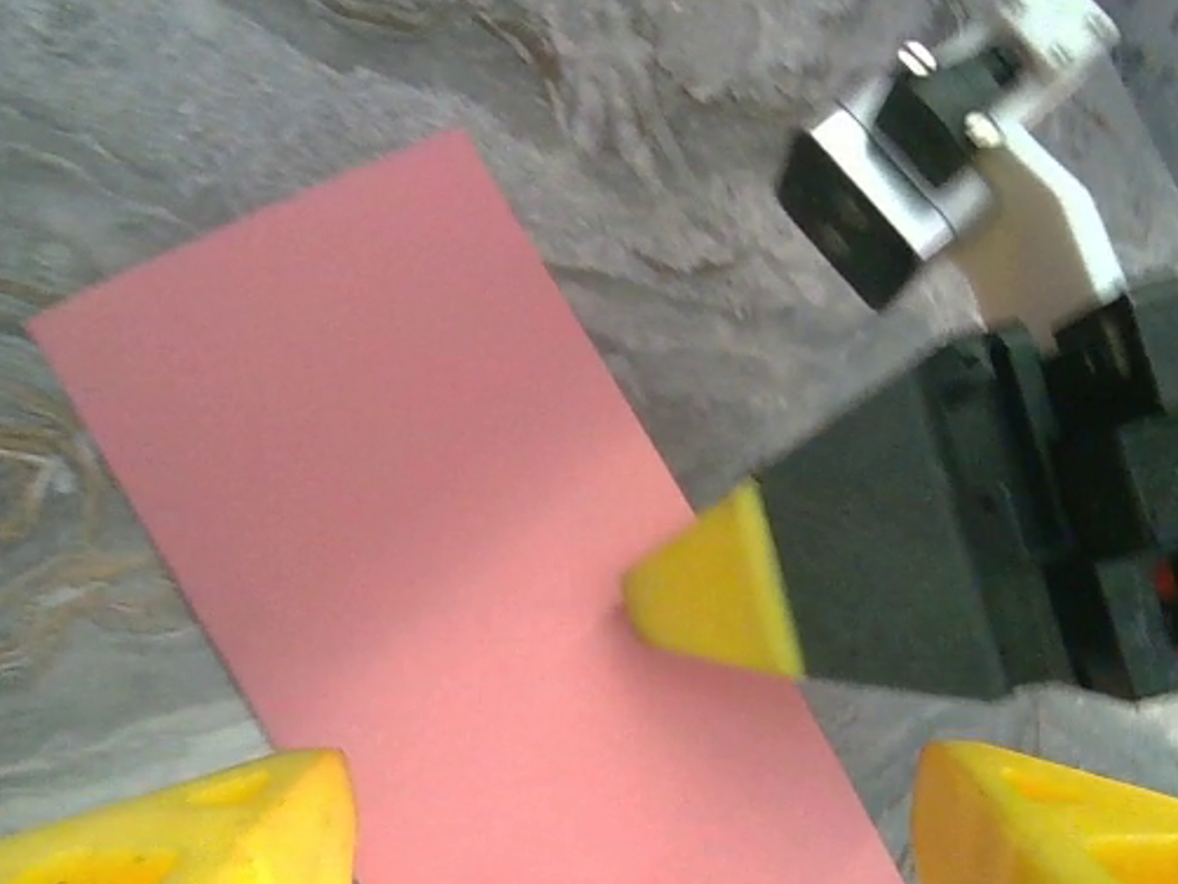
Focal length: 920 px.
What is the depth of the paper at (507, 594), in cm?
22.2
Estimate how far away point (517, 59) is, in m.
0.270
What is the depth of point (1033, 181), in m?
0.175
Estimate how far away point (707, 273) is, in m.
0.289
